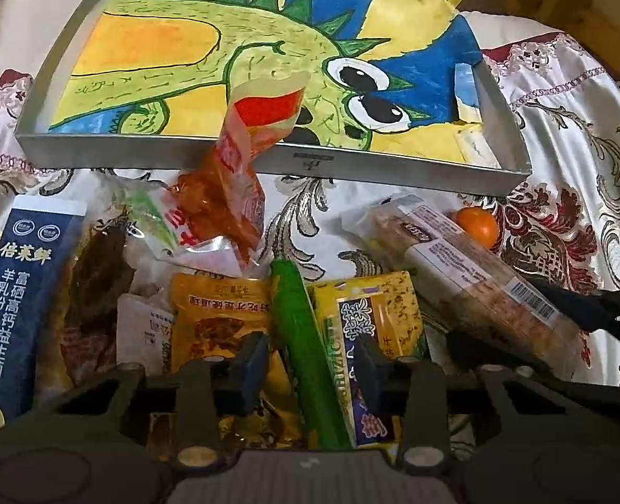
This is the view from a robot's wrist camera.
Depth of the spot at (434, 378) from the viewer? Give it in m.
around 0.089 m

Depth of the spot at (371, 241) from the viewer? Give it in m.
around 0.222 m

Depth of the spot at (218, 150) from the viewer? Give it in m.
around 0.144 m

Depth of the spot at (385, 477) from the viewer? Give it in m.
around 0.054 m

Depth of the spot at (463, 308) from the viewer? Give it in m.
around 0.174 m

